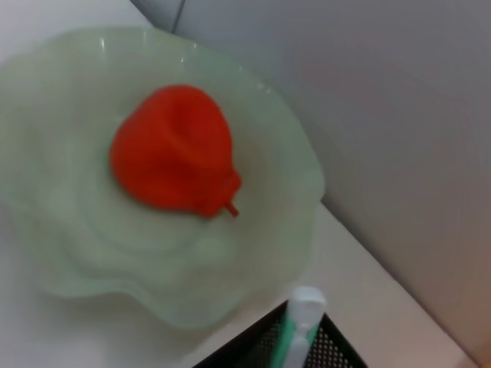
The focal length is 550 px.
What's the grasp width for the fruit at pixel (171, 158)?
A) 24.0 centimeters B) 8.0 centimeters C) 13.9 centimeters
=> B
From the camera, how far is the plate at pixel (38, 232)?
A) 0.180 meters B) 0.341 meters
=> B
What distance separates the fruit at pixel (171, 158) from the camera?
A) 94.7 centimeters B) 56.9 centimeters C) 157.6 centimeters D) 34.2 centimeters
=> D
